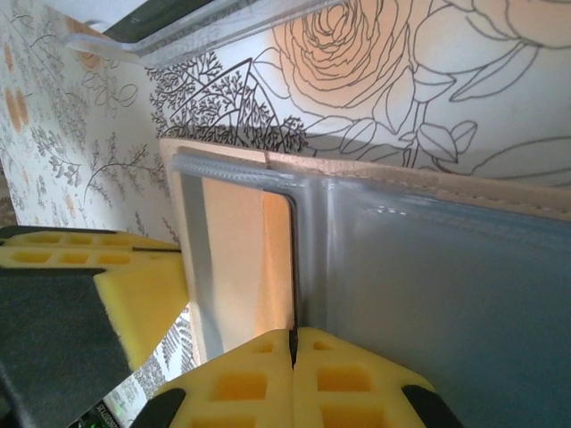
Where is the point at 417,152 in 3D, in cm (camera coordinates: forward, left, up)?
(6.9, -2.6, 1.2)

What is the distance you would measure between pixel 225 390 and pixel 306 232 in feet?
0.132

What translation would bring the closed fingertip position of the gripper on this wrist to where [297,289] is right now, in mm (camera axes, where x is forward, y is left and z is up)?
(1, -1, 15)

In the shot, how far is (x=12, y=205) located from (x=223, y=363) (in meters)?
0.510

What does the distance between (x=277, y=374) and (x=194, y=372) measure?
0.053 feet

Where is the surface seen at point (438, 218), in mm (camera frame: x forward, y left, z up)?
(68, -29, -1)

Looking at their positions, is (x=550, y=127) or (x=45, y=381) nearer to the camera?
(x=550, y=127)

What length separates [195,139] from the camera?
0.399 ft

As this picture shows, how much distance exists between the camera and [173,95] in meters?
0.125

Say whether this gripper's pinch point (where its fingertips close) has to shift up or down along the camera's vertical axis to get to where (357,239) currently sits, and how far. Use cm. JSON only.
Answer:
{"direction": "up", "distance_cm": 3.0}

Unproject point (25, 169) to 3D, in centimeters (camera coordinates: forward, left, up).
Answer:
(34.0, 26.0, 4.3)

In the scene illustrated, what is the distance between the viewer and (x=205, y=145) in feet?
0.370

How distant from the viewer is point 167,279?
0.403 ft

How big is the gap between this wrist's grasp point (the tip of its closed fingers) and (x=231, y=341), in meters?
0.035

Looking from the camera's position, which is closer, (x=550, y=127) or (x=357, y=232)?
(x=550, y=127)

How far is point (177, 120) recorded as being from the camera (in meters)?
0.128

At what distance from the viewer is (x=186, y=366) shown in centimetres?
17.8

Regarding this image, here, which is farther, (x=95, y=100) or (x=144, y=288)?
(x=95, y=100)

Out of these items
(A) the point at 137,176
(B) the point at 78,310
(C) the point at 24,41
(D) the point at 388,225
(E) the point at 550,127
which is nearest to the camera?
(E) the point at 550,127

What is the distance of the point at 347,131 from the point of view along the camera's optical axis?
79 millimetres

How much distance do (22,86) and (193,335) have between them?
254 millimetres

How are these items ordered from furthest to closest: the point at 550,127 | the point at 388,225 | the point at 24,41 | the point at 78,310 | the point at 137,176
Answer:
the point at 24,41
the point at 137,176
the point at 78,310
the point at 388,225
the point at 550,127

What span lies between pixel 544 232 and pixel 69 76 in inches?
9.00

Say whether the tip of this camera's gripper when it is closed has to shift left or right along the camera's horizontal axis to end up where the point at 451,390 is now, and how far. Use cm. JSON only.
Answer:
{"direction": "right", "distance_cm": 3.4}

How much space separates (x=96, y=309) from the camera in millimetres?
103

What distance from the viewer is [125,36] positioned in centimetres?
10.6

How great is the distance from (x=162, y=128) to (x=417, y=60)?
4.01 inches
